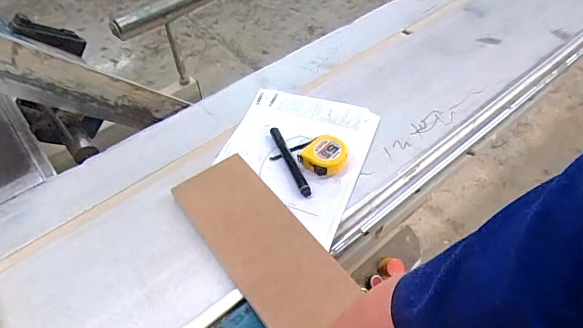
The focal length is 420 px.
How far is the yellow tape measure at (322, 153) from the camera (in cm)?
66.7
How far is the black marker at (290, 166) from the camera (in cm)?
67.0
